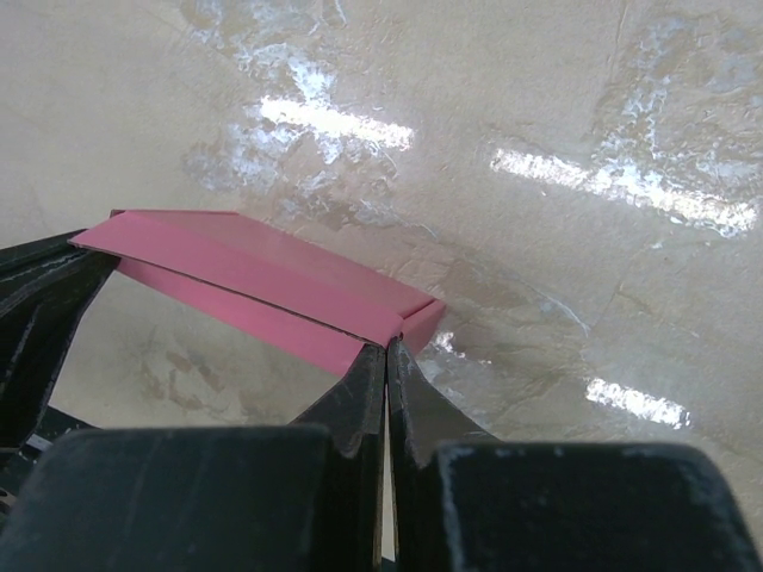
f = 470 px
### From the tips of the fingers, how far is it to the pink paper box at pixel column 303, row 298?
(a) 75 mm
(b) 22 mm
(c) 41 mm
c

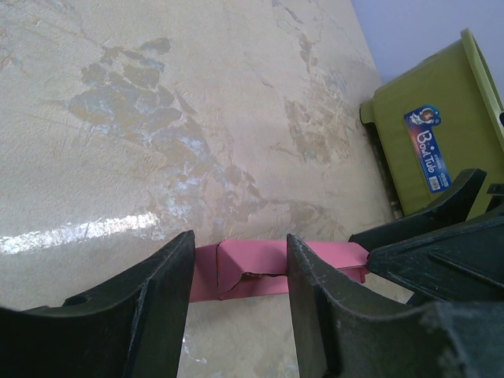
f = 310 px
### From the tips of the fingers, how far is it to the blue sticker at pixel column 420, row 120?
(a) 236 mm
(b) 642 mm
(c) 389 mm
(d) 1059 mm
c

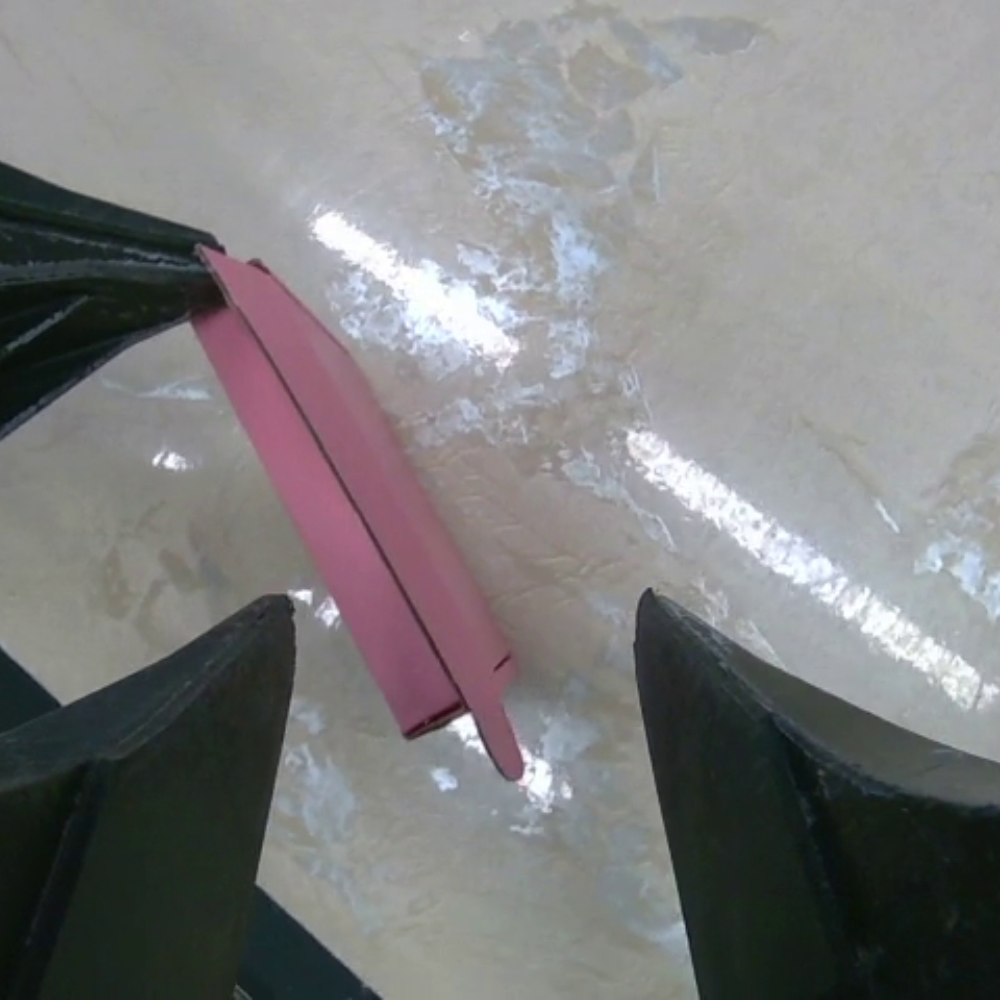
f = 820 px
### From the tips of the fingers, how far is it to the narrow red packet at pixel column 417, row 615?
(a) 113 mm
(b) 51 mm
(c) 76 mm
b

